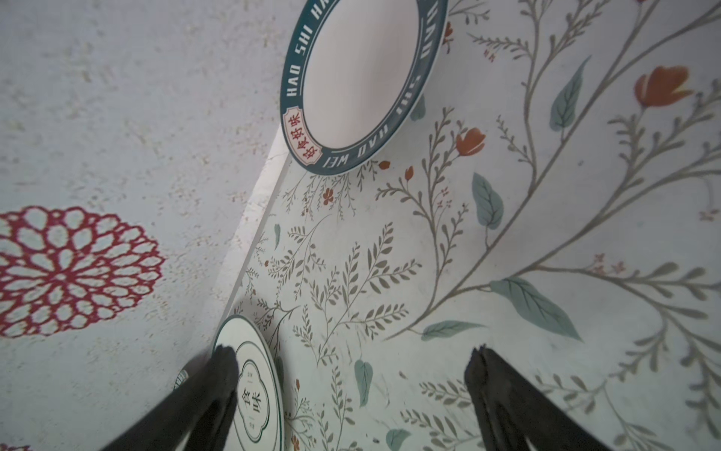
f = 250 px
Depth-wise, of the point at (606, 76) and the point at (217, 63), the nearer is the point at (606, 76).
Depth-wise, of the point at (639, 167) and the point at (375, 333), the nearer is the point at (639, 167).
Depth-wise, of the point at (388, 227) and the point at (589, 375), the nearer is the point at (589, 375).
